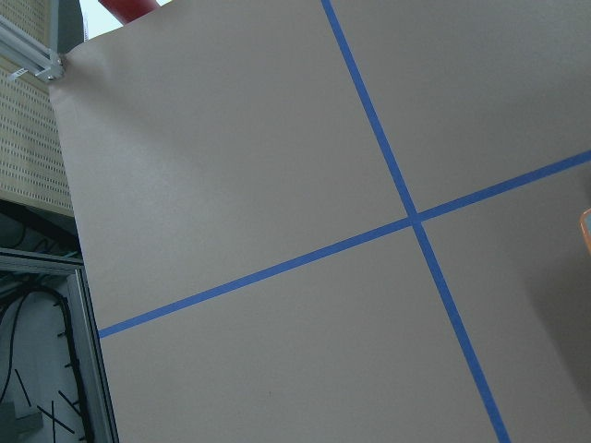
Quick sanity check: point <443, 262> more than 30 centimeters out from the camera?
yes
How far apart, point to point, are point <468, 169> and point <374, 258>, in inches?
It comes to 5.3 inches.
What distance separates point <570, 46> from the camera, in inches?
The depth is 17.5 inches.
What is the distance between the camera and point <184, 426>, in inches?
That's 18.7 inches.
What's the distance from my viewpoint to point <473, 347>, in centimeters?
Its depth is about 41.8 centimeters.
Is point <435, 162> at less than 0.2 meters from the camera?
no
